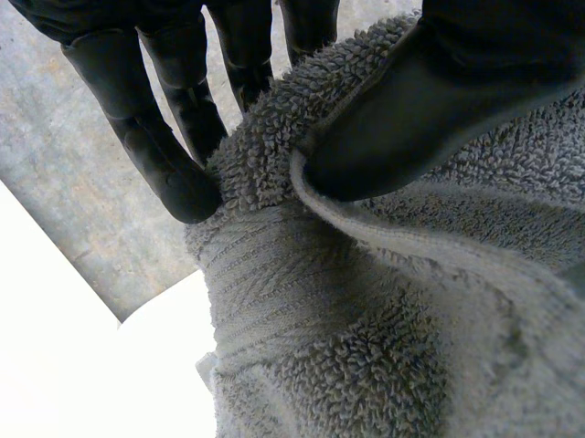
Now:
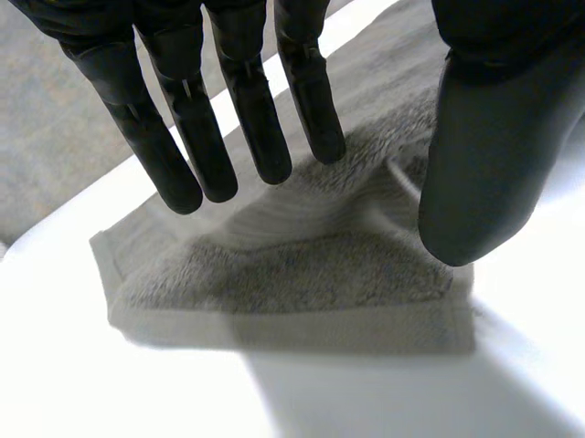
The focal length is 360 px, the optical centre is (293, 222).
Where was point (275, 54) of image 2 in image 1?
hidden
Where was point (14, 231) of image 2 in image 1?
[128, 306]
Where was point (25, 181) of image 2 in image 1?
[147, 257]
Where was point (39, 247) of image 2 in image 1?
[153, 330]
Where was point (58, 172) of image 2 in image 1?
[177, 251]
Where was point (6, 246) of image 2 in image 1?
[119, 323]
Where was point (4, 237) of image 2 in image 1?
[118, 312]
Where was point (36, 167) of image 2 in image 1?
[159, 245]
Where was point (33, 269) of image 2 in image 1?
[147, 357]
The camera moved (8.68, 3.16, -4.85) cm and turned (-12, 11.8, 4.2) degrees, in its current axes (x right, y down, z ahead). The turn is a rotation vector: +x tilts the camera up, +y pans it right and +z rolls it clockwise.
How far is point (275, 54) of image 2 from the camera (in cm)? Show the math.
Same point in image 1: hidden, so can't triangulate
Depth by eye ~ 72.1 cm
